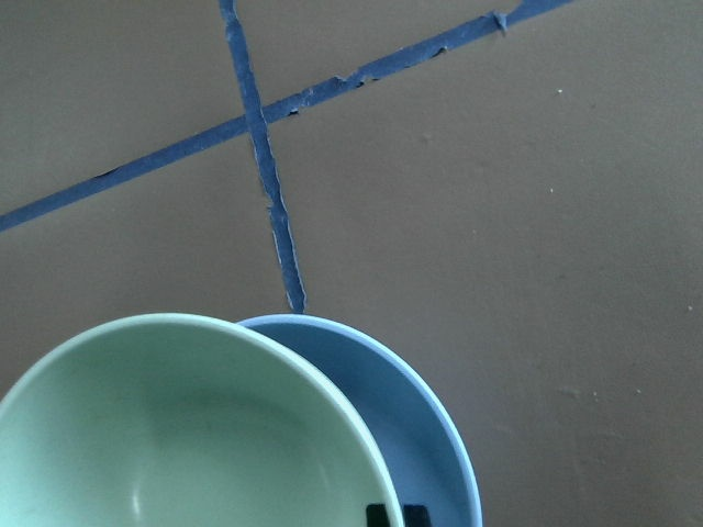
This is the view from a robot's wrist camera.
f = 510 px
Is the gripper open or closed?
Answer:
Nearly or fully closed.
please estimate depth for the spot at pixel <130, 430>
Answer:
I'd say 182 millimetres.
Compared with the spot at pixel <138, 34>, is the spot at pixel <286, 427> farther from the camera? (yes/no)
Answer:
No
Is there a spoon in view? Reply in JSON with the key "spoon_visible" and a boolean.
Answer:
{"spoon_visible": false}
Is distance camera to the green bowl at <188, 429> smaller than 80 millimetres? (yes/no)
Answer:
No
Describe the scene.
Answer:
A pale green bowl and a blue bowl overlap at the lower left of a brownish-grey surface, with the green one in front. Strips of worn blue tape cross on the surface above them. Small dark tips, likely the gripper's, show at the bottom edge.
